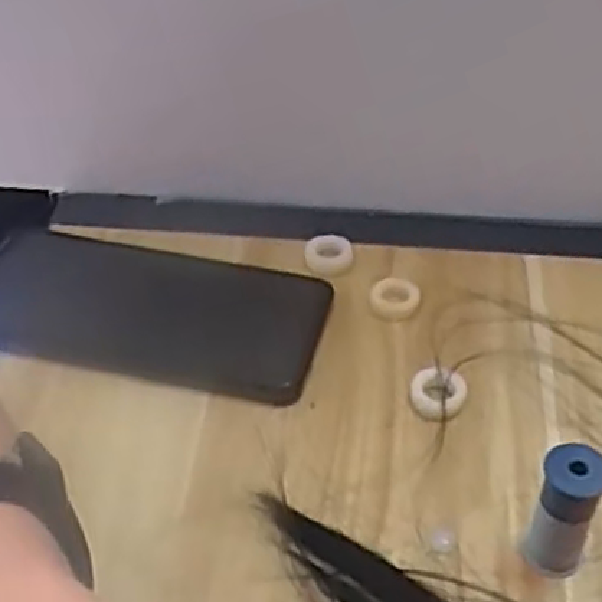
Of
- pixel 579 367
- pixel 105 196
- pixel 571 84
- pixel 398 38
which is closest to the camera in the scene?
pixel 398 38

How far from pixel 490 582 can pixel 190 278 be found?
0.20m

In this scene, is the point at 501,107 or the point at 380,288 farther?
the point at 380,288

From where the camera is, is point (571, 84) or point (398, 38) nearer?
point (398, 38)

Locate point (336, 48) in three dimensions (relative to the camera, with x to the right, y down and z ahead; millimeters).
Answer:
(12, -86, 327)

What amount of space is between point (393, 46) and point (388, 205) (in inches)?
6.54

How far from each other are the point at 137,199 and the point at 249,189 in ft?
0.22

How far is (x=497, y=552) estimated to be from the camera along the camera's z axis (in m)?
0.34

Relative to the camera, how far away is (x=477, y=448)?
37.8 centimetres

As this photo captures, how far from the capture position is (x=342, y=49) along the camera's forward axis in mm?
328

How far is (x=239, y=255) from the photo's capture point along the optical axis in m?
0.48

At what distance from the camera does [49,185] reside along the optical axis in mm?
511

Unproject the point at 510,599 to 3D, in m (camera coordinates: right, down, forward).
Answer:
(0.073, 0.104, 0.331)

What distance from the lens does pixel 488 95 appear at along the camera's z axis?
1.229 feet

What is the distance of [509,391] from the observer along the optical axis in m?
0.40

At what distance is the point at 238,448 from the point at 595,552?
0.466ft

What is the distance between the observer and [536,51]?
346 millimetres

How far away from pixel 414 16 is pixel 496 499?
0.587 feet

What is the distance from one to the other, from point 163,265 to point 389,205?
119 millimetres

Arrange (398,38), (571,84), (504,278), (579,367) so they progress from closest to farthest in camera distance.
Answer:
(398,38) → (571,84) → (579,367) → (504,278)

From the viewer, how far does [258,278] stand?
45.4cm

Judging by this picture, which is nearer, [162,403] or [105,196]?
[162,403]

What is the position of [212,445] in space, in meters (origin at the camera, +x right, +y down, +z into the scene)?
(-0.036, 0.059, 0.388)
